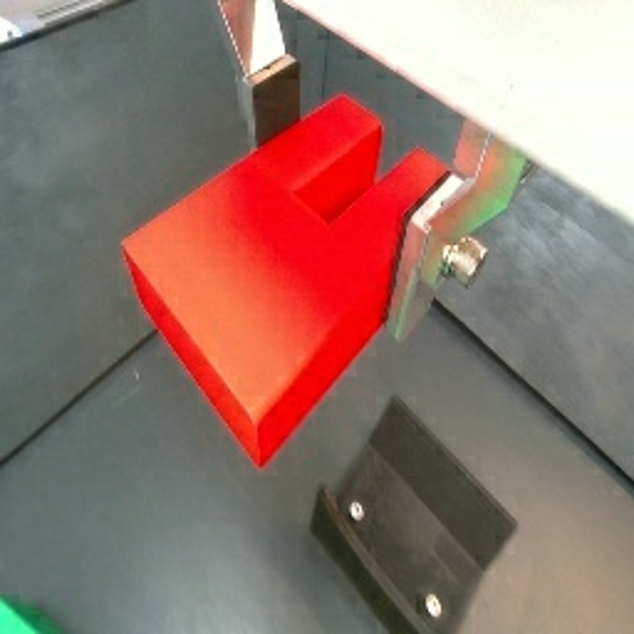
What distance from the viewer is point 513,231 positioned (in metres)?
0.389

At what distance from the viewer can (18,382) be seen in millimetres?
321

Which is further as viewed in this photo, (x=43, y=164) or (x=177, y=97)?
(x=177, y=97)

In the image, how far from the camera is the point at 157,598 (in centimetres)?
28.8

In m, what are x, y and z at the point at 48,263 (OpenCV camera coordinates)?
(-0.223, -0.036, 0.328)

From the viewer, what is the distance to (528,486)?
0.346 metres

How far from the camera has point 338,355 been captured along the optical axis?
0.409 feet

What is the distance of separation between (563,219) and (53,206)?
46.6 centimetres

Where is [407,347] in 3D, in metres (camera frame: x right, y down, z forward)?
(0.101, 0.022, 0.403)

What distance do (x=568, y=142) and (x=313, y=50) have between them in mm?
467

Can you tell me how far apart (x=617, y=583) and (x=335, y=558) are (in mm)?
233

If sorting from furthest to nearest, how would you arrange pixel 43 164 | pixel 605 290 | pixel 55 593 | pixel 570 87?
pixel 605 290
pixel 43 164
pixel 55 593
pixel 570 87

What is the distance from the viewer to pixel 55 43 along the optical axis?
324 mm

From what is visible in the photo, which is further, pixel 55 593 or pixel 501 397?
pixel 501 397

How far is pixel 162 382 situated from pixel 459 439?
283 mm

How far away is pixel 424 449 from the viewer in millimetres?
324

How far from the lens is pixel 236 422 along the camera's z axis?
0.357 feet

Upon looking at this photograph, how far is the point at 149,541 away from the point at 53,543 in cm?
7.4

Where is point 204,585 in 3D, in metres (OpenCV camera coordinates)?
(-0.081, 0.153, 0.295)

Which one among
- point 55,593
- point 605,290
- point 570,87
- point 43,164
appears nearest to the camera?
point 570,87

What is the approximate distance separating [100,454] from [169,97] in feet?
0.848

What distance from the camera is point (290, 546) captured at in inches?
12.25
